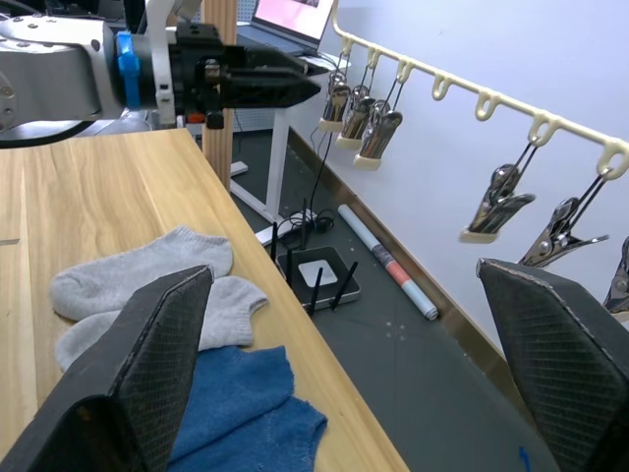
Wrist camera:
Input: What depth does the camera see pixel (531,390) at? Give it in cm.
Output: 8.1
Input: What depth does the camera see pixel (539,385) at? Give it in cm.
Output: 7.8
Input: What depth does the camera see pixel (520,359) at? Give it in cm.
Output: 8.5
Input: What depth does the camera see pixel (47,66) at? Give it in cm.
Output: 22.1
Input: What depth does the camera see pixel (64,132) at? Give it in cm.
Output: 27.2
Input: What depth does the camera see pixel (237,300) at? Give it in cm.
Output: 38.5
